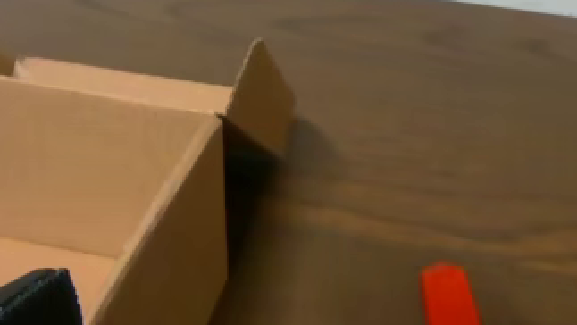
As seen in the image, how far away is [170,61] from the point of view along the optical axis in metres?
0.462

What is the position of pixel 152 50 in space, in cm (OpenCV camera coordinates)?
(-10.8, -9.1, 47.3)

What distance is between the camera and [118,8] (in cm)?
53.2

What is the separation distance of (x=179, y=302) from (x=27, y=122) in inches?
4.29

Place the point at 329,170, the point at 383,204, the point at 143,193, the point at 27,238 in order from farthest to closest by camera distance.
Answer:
the point at 329,170 > the point at 383,204 > the point at 27,238 > the point at 143,193

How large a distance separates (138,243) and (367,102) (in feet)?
0.878

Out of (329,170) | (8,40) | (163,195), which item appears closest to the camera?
(163,195)

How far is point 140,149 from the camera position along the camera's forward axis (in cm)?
26.1

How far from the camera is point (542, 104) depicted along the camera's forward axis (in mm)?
428

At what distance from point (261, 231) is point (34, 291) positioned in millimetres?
237

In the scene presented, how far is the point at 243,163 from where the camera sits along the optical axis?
0.353 m

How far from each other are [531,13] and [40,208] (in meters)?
0.480

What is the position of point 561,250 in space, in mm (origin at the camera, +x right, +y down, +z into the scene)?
(152, 49, 314)

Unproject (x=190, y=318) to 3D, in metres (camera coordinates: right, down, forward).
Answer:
(-0.039, 0.063, 0.250)

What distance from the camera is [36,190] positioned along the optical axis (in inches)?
11.58

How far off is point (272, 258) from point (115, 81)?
0.172 meters

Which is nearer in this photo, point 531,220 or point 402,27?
point 531,220

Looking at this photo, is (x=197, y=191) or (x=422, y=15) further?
(x=422, y=15)

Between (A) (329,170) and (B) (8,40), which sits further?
(B) (8,40)

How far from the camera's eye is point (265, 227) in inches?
12.90

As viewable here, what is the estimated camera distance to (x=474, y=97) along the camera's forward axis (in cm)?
43.2

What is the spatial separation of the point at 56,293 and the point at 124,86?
1.031 ft

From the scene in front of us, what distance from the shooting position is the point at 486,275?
301 mm
